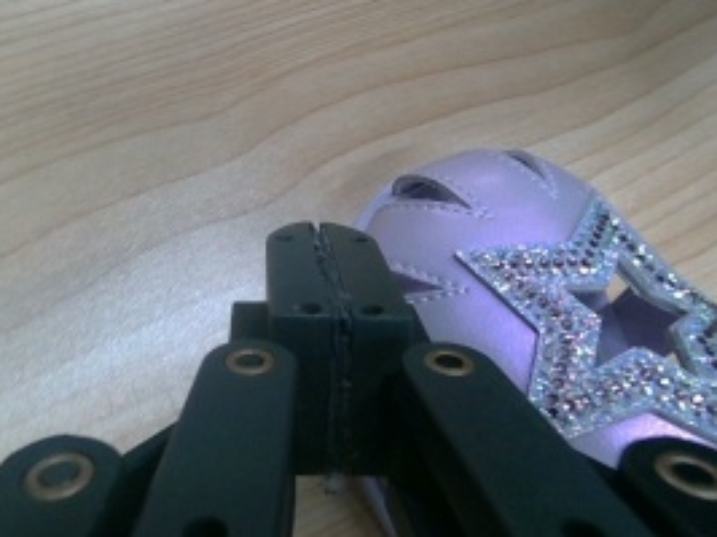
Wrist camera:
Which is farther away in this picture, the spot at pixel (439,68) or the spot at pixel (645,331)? Looking at the spot at pixel (439,68) and the spot at pixel (645,331), the one further back is the spot at pixel (439,68).
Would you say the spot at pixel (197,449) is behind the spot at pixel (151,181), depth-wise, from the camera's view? no
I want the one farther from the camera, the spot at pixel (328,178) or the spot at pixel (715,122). Checking the spot at pixel (328,178) against the spot at pixel (715,122), the farther from the camera turns out to be the spot at pixel (715,122).
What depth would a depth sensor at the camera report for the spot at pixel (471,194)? The photo places the spot at pixel (471,194) at a depth of 107mm.
